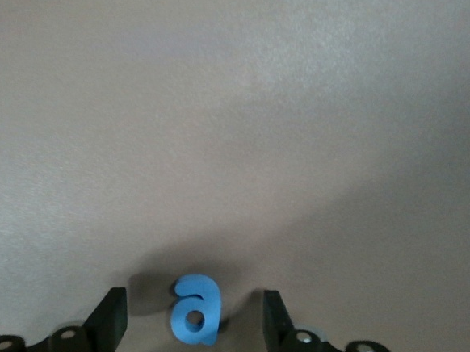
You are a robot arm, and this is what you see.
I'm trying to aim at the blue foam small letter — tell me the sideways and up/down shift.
To aim the arm at the blue foam small letter, jog it 0.1 inches right and 0.7 inches up.
